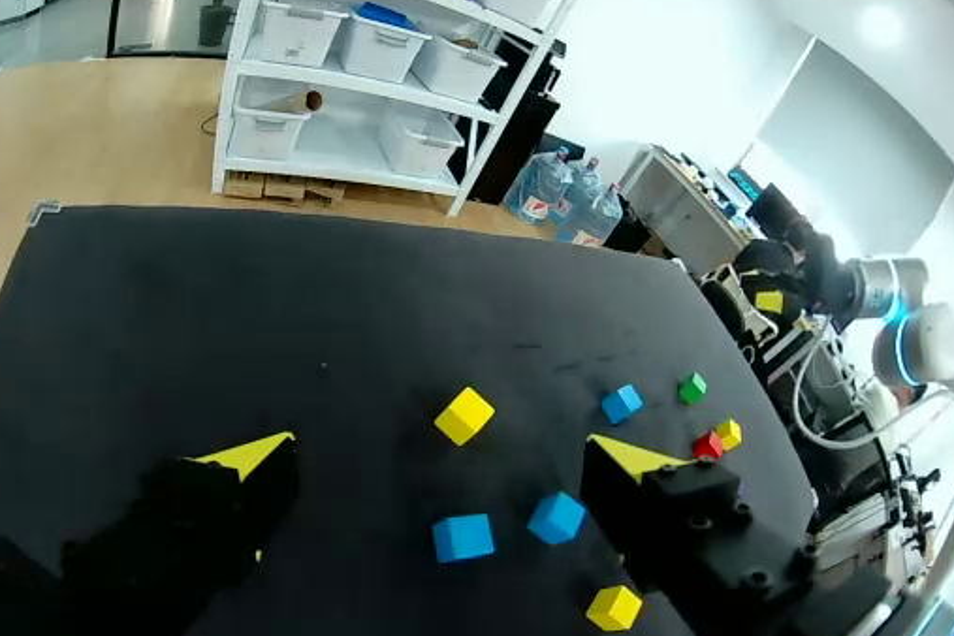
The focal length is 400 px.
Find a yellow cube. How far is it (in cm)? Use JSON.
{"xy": [469, 411], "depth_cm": 29.5}
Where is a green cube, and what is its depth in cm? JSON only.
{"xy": [691, 390], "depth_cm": 46.7}
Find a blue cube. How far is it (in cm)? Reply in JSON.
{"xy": [557, 518], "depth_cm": 25.8}
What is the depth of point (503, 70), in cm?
158.6
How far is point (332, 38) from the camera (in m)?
1.10
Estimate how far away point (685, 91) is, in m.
2.14
